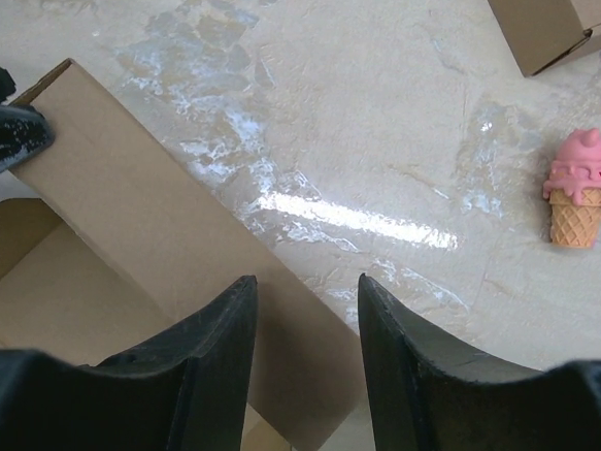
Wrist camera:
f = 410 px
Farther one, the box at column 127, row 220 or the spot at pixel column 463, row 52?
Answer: spot at pixel column 463, row 52
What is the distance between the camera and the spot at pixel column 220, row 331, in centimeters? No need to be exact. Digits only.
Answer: 9
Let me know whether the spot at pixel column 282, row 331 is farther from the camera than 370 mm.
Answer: Nope.
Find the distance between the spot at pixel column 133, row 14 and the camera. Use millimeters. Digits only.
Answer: 257
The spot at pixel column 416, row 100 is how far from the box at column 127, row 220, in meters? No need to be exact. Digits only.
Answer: 0.20
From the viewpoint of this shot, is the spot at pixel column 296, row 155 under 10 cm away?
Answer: Nope.
